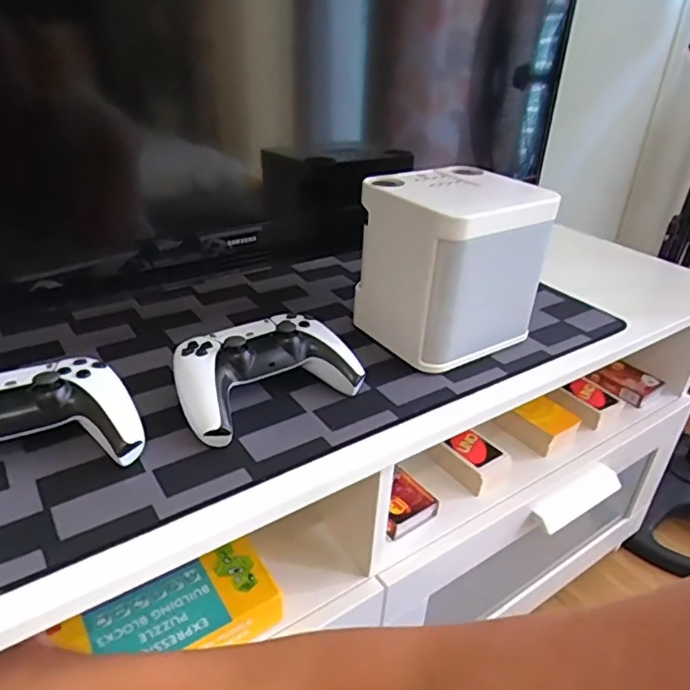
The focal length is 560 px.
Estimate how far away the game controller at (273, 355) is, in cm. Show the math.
Edge pixels: (181, 411), (347, 345)
Physical span ≈ 15.4 cm
Span in the image = √((347 - 181)² + (411 - 345)²) = 179 px
Depth = focal length · physical span / span in the image = 560 · 15.4 / 179 = 48.2 cm
